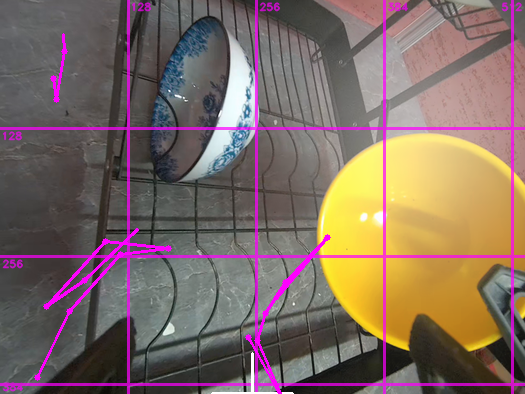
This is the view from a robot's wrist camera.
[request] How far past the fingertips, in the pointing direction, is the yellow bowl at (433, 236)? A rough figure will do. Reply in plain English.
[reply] 8 cm more.
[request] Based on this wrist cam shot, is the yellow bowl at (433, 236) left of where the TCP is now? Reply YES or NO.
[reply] NO
